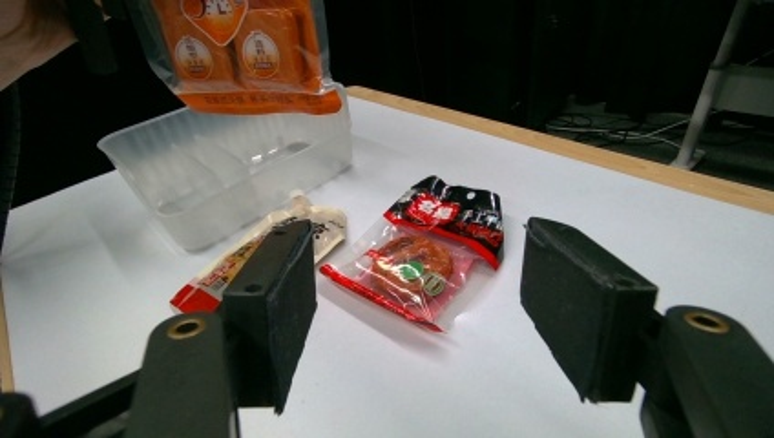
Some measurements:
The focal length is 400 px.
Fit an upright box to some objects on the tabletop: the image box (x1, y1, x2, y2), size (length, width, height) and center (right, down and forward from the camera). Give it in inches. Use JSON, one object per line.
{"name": "red snack package", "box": [321, 175, 504, 332], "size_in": [5.6, 4.3, 0.9], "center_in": [1.2, 0.9, 13.0]}

